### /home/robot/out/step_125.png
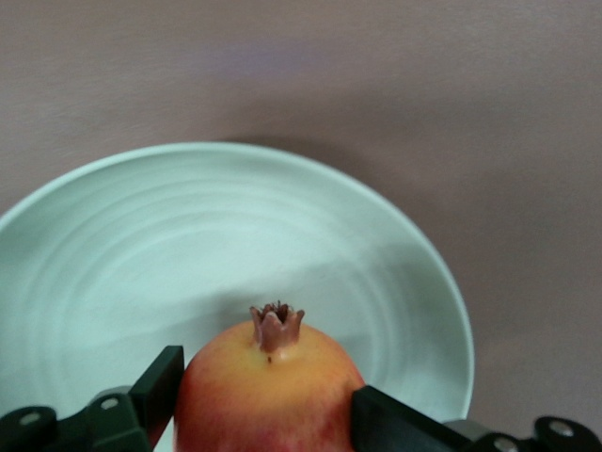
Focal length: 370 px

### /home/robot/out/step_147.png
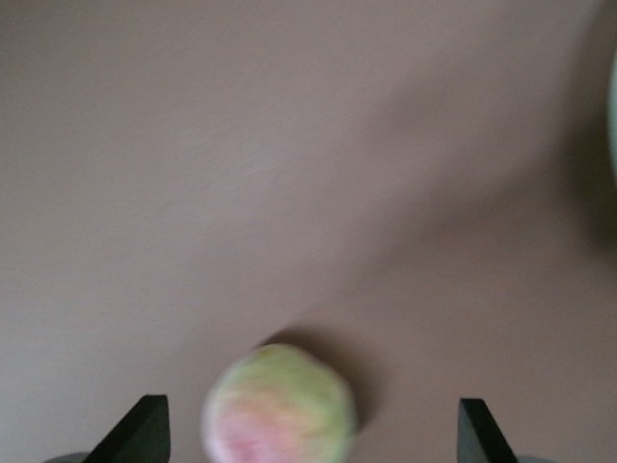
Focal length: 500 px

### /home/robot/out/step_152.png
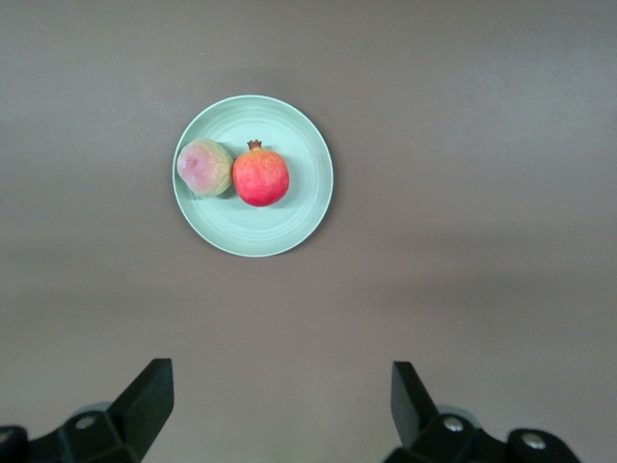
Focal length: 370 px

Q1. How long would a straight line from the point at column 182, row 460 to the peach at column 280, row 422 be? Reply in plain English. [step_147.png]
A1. A straight line from the point at column 182, row 460 to the peach at column 280, row 422 would be 13.4 cm long.

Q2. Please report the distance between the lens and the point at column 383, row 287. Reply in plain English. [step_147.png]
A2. Seen from the camera, the point at column 383, row 287 lies at a depth of 27.7 cm.

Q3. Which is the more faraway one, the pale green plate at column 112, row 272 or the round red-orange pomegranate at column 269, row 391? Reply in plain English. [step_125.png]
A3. As for the pale green plate at column 112, row 272 and the round red-orange pomegranate at column 269, row 391, the farther away is the pale green plate.

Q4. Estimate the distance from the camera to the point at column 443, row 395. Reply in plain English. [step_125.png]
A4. Seen from the camera, the point at column 443, row 395 lies at a depth of 17.7 cm.

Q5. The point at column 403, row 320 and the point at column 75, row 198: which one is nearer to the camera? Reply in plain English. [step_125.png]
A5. From the camera's viewpoint, the closer of the point at column 403, row 320 and the point at column 75, row 198 is the point at column 75, row 198.

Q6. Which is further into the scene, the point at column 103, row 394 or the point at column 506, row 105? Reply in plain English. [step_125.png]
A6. Of the two, the point at column 103, row 394 and the point at column 506, row 105, the farther is the point at column 506, row 105.

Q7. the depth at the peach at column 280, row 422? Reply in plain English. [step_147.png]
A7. The estimated depth of the peach at column 280, row 422 from the camera is 24.0 cm.

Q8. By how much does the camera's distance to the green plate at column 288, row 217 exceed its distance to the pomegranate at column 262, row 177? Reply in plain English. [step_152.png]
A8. The camera's distance to the green plate at column 288, row 217 is greater than its distance to the pomegranate at column 262, row 177 by 7.7 cm.

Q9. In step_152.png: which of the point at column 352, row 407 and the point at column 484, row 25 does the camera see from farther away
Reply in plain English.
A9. Of the pair the point at column 352, row 407 and the point at column 484, row 25, the one farther out is the point at column 352, row 407.

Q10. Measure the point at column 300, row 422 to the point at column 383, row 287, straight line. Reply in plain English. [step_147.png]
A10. In the real scene, the point at column 300, row 422 and the point at column 383, row 287 are separated by 8.5 cm, point to point.

